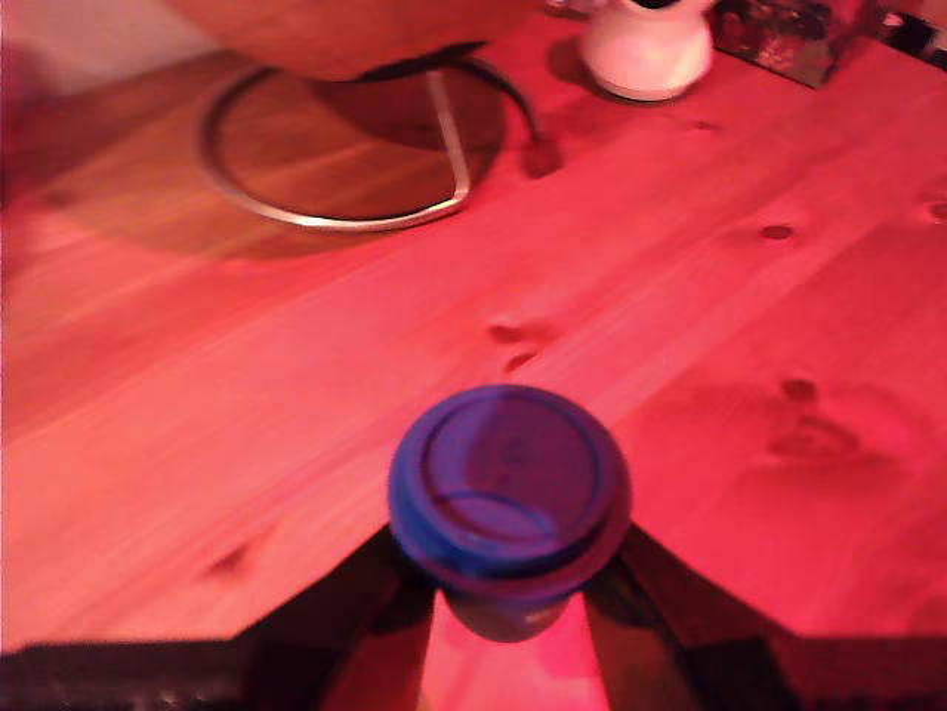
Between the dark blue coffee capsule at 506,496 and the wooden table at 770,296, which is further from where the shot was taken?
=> The wooden table.
